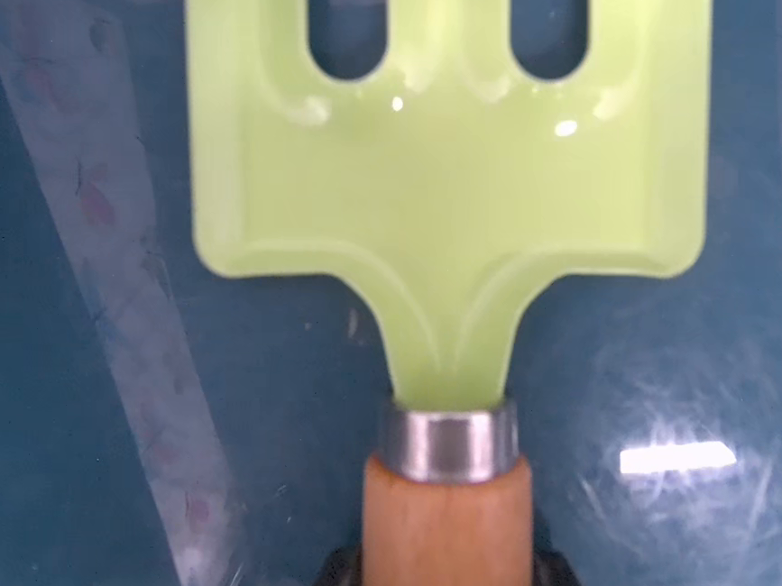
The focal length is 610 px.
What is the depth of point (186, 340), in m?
0.090
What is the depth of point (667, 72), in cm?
8.1
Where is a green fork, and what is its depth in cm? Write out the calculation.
Pixel: (448, 181)
Endpoints: (194, 220), (703, 220)
Apparent size = 703 - 194 = 509 px
Physical size ≈ 7.0 cm
Depth = focal length × physical size / apparent size = 610 × 7.0 / 509 = 8.4 cm
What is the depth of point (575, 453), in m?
0.091
